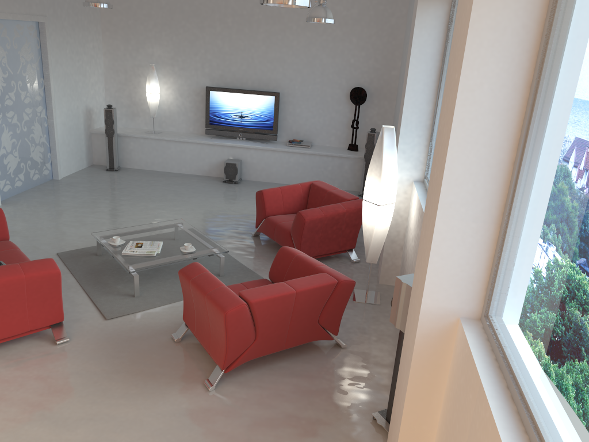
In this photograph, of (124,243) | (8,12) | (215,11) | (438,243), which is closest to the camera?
(438,243)

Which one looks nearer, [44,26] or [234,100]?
[44,26]

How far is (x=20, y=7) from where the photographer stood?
23.6 feet

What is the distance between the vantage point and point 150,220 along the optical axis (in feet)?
23.1

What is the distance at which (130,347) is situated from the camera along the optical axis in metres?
4.20

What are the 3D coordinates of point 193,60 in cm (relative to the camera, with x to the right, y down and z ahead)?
(-186, -296, 938)

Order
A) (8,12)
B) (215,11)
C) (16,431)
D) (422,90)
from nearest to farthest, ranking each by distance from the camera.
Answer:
(16,431)
(422,90)
(8,12)
(215,11)

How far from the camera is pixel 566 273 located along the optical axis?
1716 millimetres

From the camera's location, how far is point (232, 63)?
30.5ft

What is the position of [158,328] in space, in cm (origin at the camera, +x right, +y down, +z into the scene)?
(-120, 95, 451)

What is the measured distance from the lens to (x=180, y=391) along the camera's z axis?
147 inches

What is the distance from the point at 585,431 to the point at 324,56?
836 centimetres

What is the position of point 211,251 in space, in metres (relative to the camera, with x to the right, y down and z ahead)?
(-0.88, 0.33, 5.44)

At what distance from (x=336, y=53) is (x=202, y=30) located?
2.45 meters

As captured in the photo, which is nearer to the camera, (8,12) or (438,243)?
(438,243)

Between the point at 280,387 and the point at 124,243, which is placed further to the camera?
the point at 124,243

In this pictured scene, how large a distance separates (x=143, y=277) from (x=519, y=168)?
414 centimetres

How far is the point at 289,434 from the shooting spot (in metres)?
3.40

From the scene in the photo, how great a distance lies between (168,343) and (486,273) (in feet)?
9.15

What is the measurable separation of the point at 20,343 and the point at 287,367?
2187 mm

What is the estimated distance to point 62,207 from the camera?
7290mm

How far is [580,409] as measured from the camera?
152 centimetres

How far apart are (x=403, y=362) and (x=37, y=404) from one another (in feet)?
8.17
